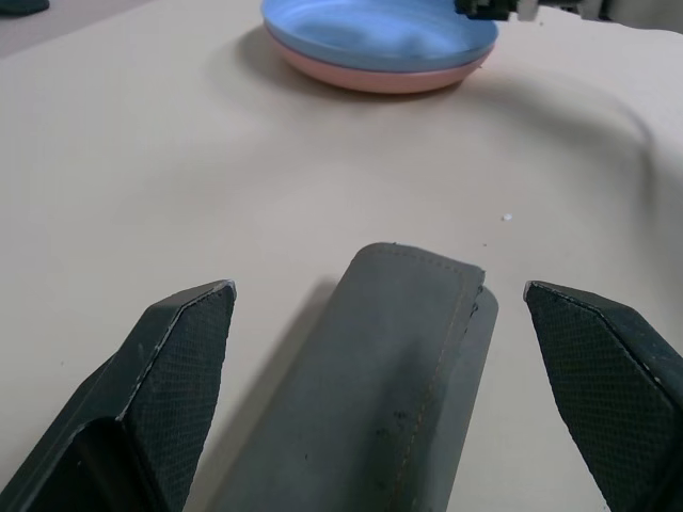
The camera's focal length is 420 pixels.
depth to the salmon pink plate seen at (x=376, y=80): 0.30 meters
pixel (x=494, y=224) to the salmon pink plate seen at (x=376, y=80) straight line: 0.15 meters
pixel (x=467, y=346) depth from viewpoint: 0.14 meters
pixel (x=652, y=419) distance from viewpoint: 0.06 meters
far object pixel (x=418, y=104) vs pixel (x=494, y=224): Pixel (x=418, y=104)
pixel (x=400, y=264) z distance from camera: 0.16 meters
